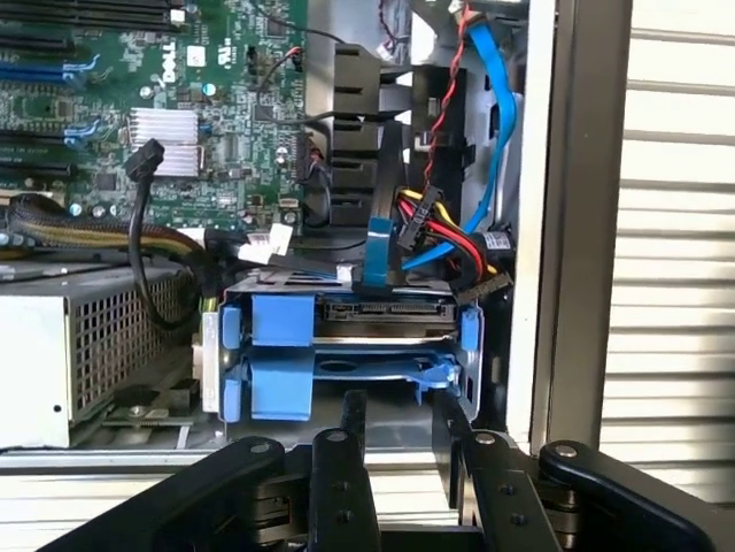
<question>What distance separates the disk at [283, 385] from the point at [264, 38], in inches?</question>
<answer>9.7 inches</answer>
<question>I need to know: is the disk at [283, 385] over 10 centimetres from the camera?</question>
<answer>yes</answer>
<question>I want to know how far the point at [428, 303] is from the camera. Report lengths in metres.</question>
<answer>0.210 metres</answer>
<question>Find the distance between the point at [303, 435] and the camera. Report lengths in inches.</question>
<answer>8.4 inches</answer>
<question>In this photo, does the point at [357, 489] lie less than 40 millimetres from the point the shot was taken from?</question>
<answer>no</answer>
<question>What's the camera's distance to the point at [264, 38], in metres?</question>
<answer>0.314 metres</answer>
